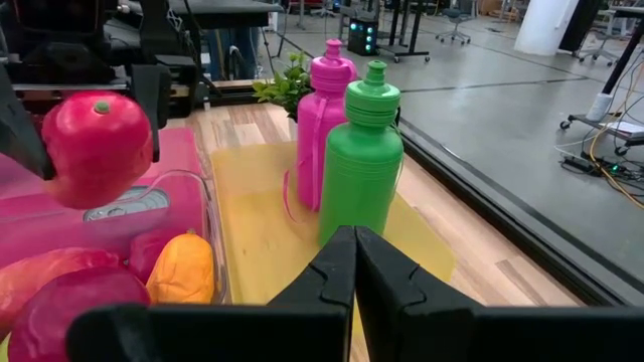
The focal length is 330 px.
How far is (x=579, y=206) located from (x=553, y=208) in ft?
0.615

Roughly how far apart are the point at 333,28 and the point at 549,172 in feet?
14.894

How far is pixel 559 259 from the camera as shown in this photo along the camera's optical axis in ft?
1.181

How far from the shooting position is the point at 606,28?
5.020 metres

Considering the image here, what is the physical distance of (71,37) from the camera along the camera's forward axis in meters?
0.233

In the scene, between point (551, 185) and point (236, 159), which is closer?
point (236, 159)

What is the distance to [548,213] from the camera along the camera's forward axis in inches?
75.68

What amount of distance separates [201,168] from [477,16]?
25.565 ft

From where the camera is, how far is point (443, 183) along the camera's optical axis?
50.2 centimetres

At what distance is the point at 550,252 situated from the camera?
14.47 inches

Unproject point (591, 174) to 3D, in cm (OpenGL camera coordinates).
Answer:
(195.6, 5.5, -234.9)

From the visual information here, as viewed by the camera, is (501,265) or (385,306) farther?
(501,265)

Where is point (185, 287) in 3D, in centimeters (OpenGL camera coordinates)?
(-9.3, -7.1, -22.0)

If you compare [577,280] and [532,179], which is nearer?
[577,280]

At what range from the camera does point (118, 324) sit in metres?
0.035

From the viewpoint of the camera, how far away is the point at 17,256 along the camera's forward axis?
27.6cm

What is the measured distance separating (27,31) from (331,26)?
6.229 m

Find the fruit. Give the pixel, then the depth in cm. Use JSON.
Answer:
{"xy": [98, 146], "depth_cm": 17.8}
